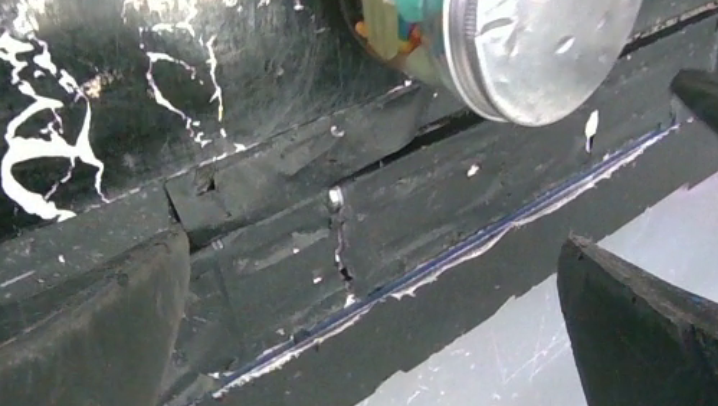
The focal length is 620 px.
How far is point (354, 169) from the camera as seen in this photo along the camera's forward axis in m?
0.255

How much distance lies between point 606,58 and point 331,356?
0.556 ft

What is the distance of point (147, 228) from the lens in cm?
21.3

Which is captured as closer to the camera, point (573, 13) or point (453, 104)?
point (573, 13)

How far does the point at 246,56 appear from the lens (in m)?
0.202

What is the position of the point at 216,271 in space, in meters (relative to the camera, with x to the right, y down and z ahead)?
(-0.053, 0.025, 0.234)

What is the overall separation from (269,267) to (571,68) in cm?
13.4

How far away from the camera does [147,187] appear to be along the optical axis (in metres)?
0.204

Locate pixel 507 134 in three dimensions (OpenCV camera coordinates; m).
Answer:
(0.072, -0.033, 0.300)

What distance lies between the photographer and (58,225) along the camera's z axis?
193 millimetres

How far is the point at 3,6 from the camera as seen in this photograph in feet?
0.516

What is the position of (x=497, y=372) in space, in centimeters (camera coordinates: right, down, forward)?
(8.3, 10.1, 37.6)

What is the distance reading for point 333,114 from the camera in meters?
0.236

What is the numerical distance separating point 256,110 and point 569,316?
12.3 cm

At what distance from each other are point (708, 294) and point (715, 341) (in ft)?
1.778

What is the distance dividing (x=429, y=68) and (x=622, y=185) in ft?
0.762

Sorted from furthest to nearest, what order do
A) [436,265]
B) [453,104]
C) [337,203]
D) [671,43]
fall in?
[671,43]
[436,265]
[453,104]
[337,203]

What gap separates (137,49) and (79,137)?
0.030m

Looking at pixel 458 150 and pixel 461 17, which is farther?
pixel 458 150

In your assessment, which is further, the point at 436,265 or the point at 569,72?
the point at 436,265

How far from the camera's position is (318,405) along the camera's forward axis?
290 millimetres

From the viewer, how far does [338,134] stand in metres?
0.243

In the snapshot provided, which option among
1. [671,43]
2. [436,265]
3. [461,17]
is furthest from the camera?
[671,43]
